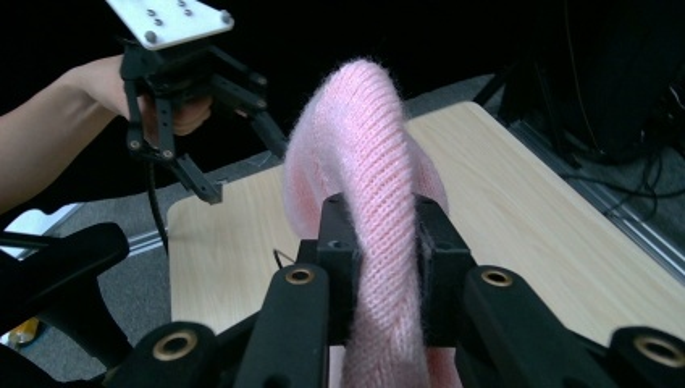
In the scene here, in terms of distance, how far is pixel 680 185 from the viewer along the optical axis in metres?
1.27

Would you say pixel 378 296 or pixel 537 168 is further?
pixel 537 168

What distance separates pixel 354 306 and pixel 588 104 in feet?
5.13

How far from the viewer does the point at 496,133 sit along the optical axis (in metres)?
0.62

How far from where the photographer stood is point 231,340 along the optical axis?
6.6cm

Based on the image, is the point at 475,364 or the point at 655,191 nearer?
the point at 475,364

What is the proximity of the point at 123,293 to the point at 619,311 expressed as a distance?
1.40 metres

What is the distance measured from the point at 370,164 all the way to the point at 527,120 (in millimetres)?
1713

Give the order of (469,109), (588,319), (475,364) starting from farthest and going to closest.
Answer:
1. (469,109)
2. (588,319)
3. (475,364)

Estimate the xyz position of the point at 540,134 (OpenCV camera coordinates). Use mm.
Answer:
(852, -252, 1499)

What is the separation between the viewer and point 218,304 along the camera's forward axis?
0.47m

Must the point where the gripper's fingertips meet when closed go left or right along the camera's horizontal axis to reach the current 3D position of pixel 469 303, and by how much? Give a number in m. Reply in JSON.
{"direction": "right", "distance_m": 0.017}

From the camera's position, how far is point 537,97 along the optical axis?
4.822ft

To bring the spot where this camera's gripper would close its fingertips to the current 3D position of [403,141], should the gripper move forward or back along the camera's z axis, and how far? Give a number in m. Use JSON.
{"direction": "back", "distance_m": 0.027}

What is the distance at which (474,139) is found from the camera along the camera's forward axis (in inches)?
24.12

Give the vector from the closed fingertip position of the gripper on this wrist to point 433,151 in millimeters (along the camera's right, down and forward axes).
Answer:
(150, -80, 496)

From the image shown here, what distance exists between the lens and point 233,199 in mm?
588

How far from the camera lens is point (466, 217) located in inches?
20.25

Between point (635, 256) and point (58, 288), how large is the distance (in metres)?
0.76

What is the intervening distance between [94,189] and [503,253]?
1.38m

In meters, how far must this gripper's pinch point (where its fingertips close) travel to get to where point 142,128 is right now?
0.22

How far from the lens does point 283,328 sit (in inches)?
2.29

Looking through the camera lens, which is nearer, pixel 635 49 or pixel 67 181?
pixel 635 49

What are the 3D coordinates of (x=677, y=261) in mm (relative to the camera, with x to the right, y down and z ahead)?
(1065, 214, 1109)

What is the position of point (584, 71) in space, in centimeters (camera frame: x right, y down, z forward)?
(87.7, -44.1, 126.3)

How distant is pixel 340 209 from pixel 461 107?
0.64m

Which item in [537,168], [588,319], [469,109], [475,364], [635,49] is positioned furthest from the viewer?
[635,49]
